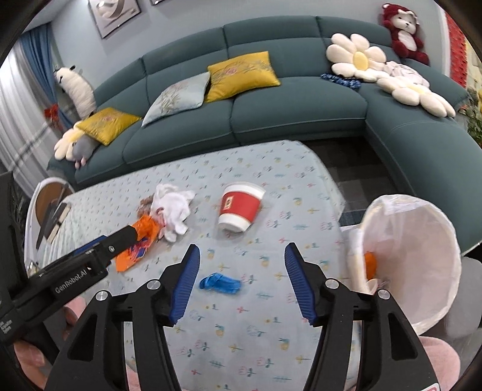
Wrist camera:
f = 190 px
### Scrolling through this picture from its lower end, which of the cup at pixel (239, 207) or the blue scrap at pixel (220, 282) do you come across first?
the blue scrap

### Once the picture is rotated 180 degrees, which would have the larger top-origin y pixel value, the blue scrap at pixel (220, 282) or the tissue at pixel (173, 207)?
the tissue

